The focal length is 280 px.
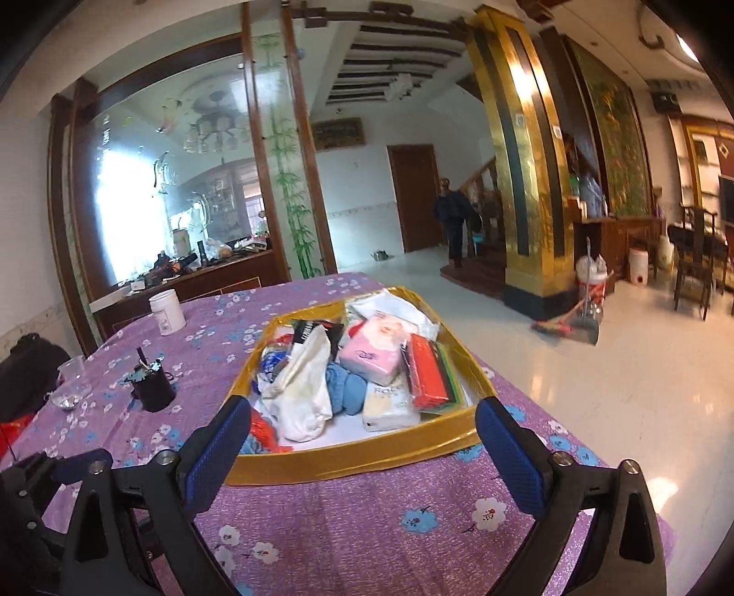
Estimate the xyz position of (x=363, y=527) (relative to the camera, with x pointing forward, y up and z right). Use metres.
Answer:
(0.147, -0.137, 0.001)

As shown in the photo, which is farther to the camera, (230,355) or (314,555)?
(230,355)

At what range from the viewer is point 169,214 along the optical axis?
1.264 m

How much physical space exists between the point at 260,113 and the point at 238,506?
168.6cm

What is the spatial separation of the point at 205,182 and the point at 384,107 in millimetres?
4290

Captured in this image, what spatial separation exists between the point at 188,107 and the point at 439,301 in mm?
2555

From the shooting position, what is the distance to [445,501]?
154mm

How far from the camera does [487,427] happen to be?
0.301 feet

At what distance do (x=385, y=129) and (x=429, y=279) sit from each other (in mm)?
3048

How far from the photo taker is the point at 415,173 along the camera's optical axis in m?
4.612

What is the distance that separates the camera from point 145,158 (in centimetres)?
107.2

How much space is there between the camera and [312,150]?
129.6 cm

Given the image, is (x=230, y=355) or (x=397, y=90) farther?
(x=397, y=90)

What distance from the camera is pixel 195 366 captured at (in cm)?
42.7

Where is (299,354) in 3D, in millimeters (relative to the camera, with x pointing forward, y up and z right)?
(285, -38, -64)

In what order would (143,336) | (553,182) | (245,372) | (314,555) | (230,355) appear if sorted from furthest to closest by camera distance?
(553,182)
(143,336)
(230,355)
(245,372)
(314,555)

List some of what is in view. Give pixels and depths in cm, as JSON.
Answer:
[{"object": "pink tissue pack", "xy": [371, 353], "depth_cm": 27.1}, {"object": "white tissue pack", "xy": [390, 407], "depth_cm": 23.0}, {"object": "white jar", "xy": [168, 312], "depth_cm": 61.9}, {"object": "white cloth bag", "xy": [302, 385], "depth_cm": 25.7}, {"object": "red pack", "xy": [429, 372], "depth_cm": 23.3}, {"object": "gold-edged tray", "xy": [348, 453], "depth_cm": 18.4}]

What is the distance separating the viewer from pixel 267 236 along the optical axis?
1.337 metres
